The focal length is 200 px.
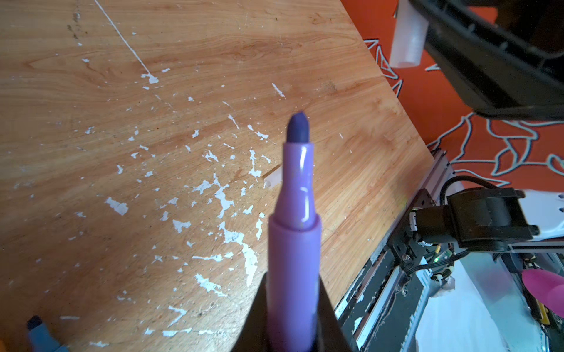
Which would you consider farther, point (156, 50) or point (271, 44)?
point (271, 44)

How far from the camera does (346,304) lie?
27.3cm

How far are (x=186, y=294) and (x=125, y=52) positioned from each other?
0.256 m

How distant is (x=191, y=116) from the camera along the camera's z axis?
0.799 ft

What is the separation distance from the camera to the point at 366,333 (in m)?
0.273

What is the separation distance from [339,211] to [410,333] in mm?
210

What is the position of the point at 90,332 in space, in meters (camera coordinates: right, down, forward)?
(-0.151, 0.118, 0.152)

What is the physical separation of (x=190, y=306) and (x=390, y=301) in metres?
0.291

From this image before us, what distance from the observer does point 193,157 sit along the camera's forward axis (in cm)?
22.9

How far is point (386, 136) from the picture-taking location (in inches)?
17.85

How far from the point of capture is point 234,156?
255 millimetres

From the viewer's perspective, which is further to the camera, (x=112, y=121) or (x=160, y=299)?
(x=112, y=121)

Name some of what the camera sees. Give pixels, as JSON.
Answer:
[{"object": "purple pen", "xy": [294, 213]}]

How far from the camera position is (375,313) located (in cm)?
29.1

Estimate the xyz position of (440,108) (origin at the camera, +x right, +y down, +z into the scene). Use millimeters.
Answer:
(435, -159, 561)

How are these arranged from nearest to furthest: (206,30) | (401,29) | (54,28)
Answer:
(401,29) → (54,28) → (206,30)

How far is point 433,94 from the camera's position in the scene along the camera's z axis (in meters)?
0.560

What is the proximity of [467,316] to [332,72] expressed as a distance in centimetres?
54.1
